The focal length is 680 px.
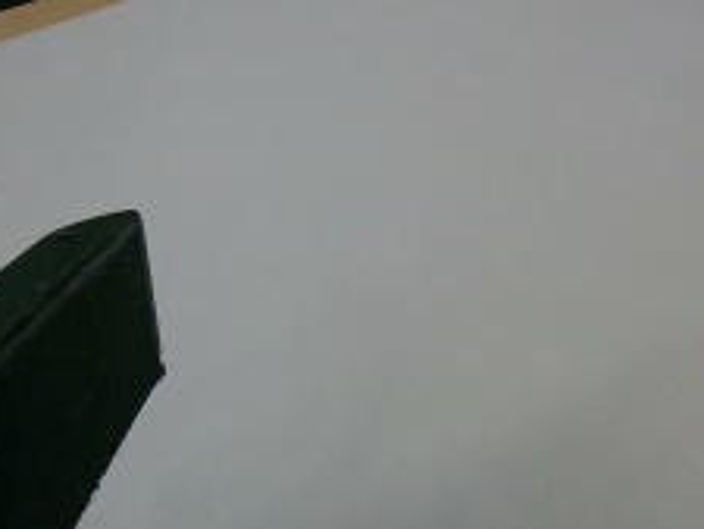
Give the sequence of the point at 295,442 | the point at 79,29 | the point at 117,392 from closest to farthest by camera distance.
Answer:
the point at 117,392, the point at 295,442, the point at 79,29

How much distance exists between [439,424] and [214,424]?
0.067 metres

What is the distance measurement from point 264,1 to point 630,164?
260 millimetres

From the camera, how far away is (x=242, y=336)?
9.01 inches

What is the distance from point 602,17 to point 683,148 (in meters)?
0.129

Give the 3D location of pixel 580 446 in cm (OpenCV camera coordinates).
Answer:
(6.4, 5.1, 18.4)

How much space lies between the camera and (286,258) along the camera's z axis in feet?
0.836

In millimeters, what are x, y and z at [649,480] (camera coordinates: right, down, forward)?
(79, 57, 174)

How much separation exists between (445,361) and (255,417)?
0.061 meters

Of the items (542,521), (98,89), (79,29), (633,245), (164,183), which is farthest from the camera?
(79,29)

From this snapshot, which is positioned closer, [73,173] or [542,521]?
[542,521]

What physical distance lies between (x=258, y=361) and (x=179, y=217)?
0.087m

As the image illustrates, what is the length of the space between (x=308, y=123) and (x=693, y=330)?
0.630ft

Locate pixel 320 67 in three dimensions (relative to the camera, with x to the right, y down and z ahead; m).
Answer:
(-0.016, -0.103, 0.360)

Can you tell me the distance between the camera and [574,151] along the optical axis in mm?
283

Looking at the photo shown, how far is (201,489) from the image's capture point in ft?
0.622

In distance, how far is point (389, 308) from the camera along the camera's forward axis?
0.756 ft

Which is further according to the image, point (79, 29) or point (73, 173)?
point (79, 29)

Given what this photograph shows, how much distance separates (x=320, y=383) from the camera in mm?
211

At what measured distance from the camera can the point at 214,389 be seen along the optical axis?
21.4cm

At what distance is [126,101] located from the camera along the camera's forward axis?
355 millimetres

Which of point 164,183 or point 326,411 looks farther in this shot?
point 164,183

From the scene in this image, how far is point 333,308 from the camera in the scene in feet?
0.766
